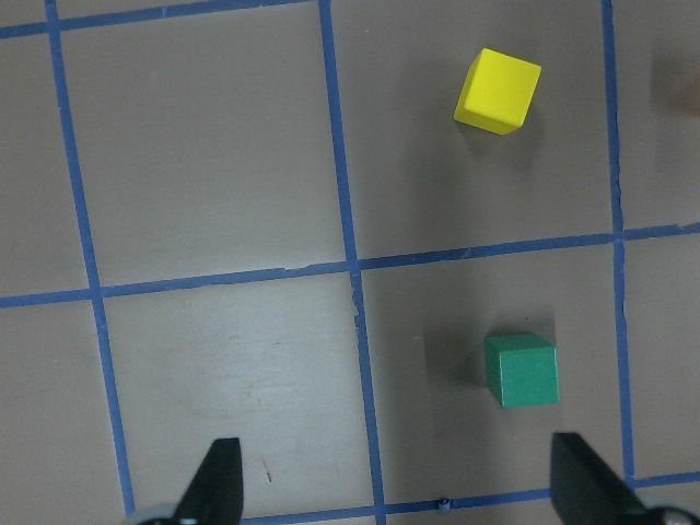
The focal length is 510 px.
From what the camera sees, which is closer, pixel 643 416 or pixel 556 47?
pixel 556 47

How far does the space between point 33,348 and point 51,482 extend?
13.4 centimetres

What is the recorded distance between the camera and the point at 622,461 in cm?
48.1

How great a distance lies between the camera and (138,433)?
19.00 inches

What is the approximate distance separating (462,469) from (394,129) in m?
0.33

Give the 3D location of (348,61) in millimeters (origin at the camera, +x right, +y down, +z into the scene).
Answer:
(-4, -179, 446)

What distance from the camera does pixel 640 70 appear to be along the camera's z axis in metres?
0.45

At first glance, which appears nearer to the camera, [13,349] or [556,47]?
[556,47]

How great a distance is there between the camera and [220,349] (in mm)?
474

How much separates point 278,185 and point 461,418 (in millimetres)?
276

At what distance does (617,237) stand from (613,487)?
1.305ft

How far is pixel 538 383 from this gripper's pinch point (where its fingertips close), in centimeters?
30.3

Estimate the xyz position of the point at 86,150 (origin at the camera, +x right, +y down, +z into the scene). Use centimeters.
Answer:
(-23.9, -10.3, 45.6)

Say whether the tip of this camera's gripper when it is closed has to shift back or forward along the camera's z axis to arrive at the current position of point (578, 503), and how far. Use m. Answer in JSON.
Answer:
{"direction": "back", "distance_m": 0.033}

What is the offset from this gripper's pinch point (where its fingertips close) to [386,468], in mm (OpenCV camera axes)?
(20, 137, 324)

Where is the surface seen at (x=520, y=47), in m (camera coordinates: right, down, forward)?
(0.146, -0.190, 0.444)

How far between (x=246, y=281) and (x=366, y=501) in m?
0.24

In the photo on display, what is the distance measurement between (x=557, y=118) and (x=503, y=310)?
0.18 metres

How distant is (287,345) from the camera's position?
0.47 metres

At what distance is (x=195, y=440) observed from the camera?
483mm

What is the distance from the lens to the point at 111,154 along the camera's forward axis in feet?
1.50

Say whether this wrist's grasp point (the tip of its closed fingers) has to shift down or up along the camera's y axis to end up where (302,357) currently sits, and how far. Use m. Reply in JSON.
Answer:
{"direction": "down", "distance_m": 0.029}

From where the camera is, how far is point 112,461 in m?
0.48

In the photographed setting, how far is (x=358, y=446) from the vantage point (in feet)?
1.58
